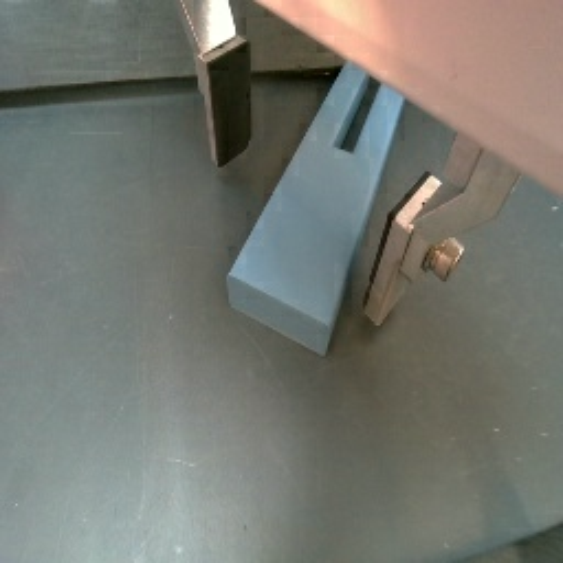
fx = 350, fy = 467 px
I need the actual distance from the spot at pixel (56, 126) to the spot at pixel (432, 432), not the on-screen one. About 22 centimeters.
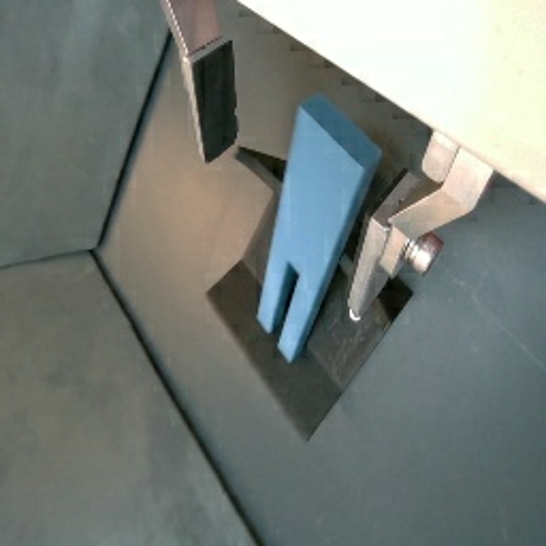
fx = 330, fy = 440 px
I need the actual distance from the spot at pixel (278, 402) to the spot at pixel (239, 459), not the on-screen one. About 10 centimeters.
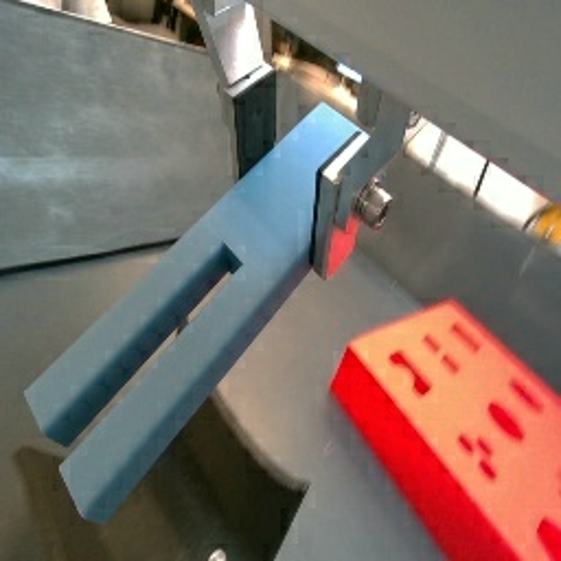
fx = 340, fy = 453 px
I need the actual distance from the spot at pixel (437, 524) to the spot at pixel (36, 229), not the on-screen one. About 41 centimeters.
